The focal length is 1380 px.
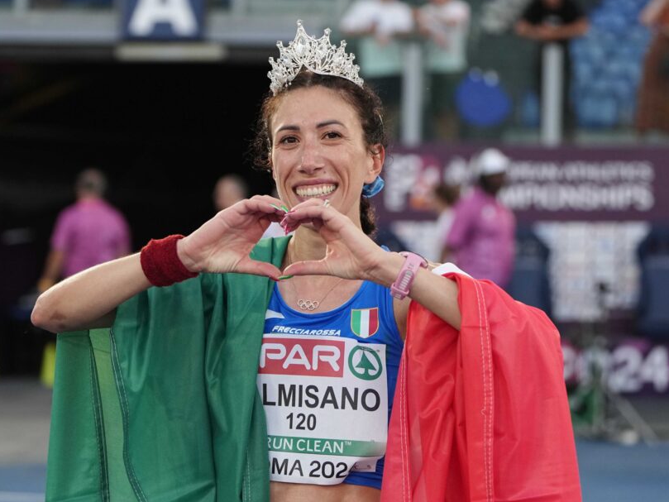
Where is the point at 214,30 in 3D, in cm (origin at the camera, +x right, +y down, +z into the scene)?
(-151, -277, 1731)

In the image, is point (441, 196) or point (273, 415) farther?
point (441, 196)

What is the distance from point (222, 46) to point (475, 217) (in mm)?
7939

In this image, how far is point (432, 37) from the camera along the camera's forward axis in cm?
1436

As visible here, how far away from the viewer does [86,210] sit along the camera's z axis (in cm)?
1304

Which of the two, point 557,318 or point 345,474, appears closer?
point 345,474

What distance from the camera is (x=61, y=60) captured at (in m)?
18.3

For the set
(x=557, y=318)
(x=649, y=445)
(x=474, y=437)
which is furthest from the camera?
(x=557, y=318)

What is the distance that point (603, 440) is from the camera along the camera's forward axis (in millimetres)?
11099

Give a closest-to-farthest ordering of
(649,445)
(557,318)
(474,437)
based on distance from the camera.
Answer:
(474,437) < (649,445) < (557,318)

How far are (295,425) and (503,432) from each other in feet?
1.59

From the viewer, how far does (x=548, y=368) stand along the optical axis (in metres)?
2.97

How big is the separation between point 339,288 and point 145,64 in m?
20.2

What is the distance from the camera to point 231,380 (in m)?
3.13

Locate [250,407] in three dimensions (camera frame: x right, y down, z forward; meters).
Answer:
(-0.19, 0.35, 3.09)

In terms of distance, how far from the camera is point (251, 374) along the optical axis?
3106 millimetres

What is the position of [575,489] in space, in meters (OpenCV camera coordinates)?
(0.51, 0.51, 2.96)

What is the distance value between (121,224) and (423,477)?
10.5m

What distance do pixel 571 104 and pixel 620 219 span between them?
156 centimetres

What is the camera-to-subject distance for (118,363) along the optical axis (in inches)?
125

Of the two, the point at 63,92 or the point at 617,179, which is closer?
the point at 617,179

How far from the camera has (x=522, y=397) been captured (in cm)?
293

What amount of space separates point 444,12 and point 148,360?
38.4 feet
